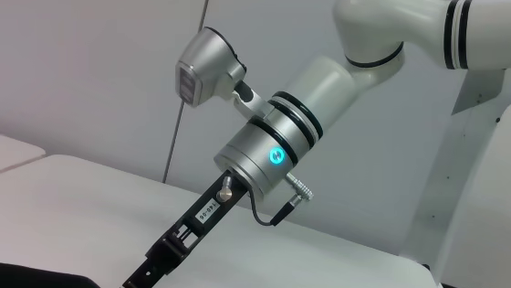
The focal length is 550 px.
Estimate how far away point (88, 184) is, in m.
0.74
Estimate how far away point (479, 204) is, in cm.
243.3
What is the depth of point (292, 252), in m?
0.71
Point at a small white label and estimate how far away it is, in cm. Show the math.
Position in the image: (212, 207)
Edges: (198, 219), (216, 201)
Apparent span = √((216 - 198)² + (219 - 201)²) = 25 px
Actual span ≈ 2.0 cm
Depth = focal length · actual span / apparent span = 550 · 2.0 / 25 = 44.0 cm
